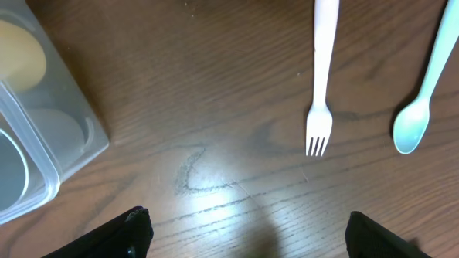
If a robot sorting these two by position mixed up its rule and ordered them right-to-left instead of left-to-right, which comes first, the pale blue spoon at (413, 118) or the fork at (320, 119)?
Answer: The pale blue spoon.
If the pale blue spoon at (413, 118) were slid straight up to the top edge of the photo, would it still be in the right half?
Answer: Yes.
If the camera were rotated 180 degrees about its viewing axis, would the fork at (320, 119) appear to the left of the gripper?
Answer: Yes.
